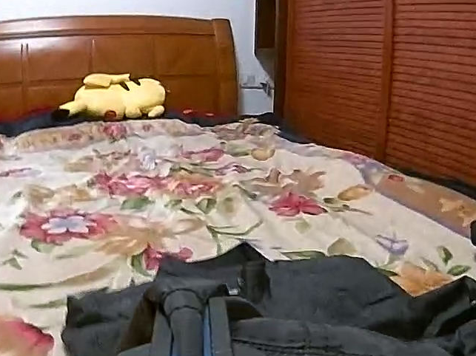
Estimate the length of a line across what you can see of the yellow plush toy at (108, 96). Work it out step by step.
Real span ≈ 37.4 cm
Opposite edges: (73, 95), (167, 98)
Span in the image = √((167 - 73)² + (98 - 95)²) = 94 px
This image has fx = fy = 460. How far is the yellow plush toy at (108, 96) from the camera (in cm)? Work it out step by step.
Depth = focal length × real span / span in the image = 460 × 37.4 / 94 = 183.0 cm
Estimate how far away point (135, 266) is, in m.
0.71
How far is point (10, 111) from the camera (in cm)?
175.7
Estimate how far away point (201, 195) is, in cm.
105.2
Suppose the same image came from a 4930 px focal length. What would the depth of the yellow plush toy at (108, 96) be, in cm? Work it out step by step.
Depth = focal length × real span / span in the image = 4930 × 37.4 / 94 = 1961.5 cm
